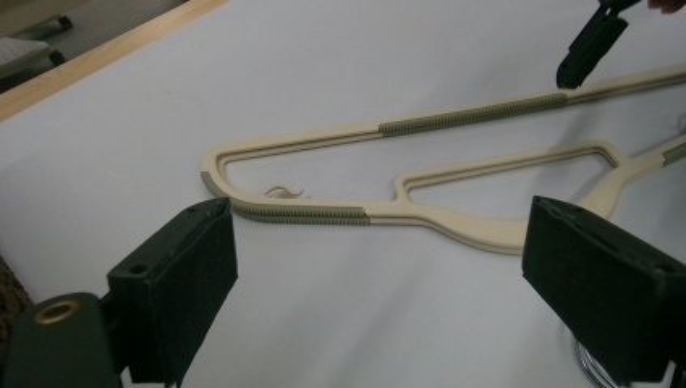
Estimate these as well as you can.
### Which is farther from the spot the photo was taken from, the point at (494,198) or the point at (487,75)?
The point at (487,75)

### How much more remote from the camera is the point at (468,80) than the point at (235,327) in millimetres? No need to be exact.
114 millimeters

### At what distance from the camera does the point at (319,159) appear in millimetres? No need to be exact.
261 millimeters

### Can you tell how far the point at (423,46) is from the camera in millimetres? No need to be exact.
341 millimeters

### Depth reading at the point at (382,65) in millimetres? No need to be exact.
327 millimeters

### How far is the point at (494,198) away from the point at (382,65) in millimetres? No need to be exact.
169 millimeters

